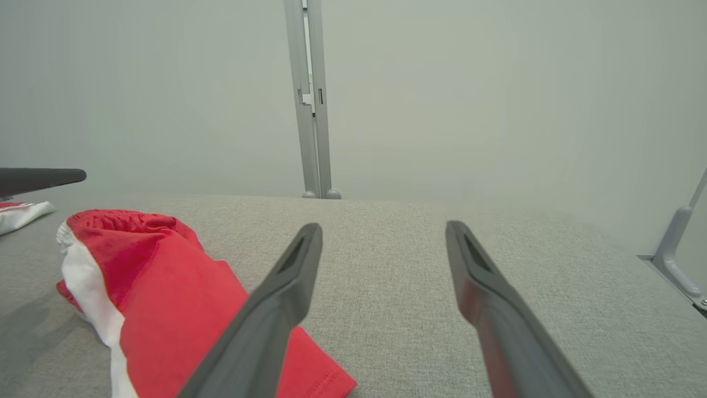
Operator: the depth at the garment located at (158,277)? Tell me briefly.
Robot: The garment located at (158,277) sits about 10.6 in away.
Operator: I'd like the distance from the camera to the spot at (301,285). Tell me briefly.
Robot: Roughly 3.4 in.
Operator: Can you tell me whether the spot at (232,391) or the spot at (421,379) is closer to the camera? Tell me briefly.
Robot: Looks like the spot at (232,391).
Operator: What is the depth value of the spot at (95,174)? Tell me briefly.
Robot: The spot at (95,174) sits about 36.8 in away.
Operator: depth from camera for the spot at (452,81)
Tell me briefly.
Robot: 27.8 in, roughly.
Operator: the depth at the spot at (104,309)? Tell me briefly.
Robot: Approximately 10.3 in.
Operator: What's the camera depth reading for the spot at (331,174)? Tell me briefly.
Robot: It's roughly 33.4 in from the lens.
